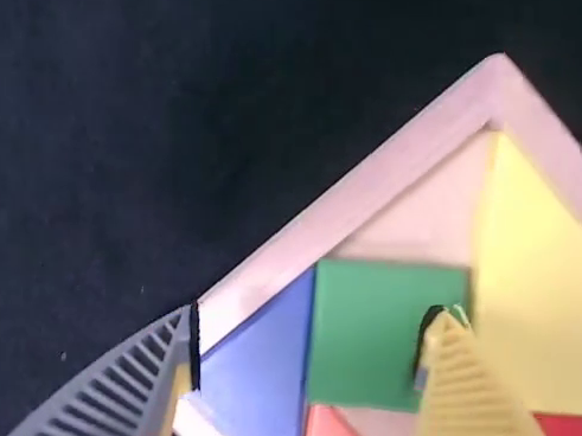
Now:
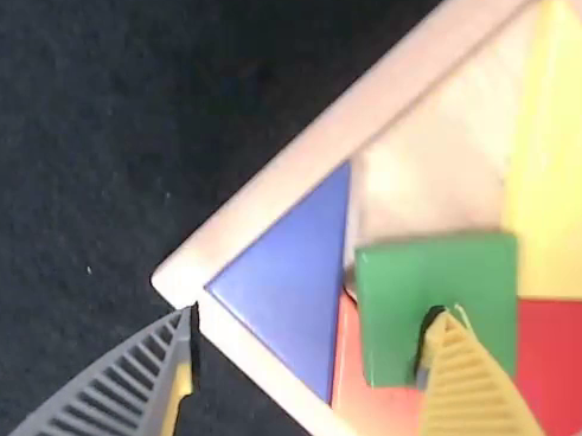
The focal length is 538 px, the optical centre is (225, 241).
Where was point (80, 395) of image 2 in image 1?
on the gripper
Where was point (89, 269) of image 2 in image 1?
[64, 354]
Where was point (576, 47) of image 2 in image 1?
[524, 178]
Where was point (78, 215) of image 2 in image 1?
[57, 303]
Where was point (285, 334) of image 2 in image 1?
[249, 431]
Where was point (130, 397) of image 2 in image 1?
on the gripper
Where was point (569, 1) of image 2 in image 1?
[513, 136]
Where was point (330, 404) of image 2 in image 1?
out of view
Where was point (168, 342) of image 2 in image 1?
on the gripper
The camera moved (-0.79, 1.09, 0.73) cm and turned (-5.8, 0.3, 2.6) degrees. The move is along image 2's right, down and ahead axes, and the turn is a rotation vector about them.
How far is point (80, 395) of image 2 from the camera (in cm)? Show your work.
Match in image 1: it moves with the camera, so can't triangulate
Depth by eye ≈ 9.5 cm
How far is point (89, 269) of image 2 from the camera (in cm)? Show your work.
Match in image 1: (64, 354)
Lens distortion: small
Corrected for the turn = (64, 354) rotated by (5.8, -0.3, -2.6) degrees = (68, 305)
Shift in y = 305 - 269 = 36 px
Pixels from centre = 305 - 241 = 64 px
Depth = (focal length * move down - pixels from centre * move ahead) / shift = (538 * 1.09 - 64 * 0.73) / 36 = (586.42 - 46.72) / 36 = 539.7 / 36 = 15.0 cm
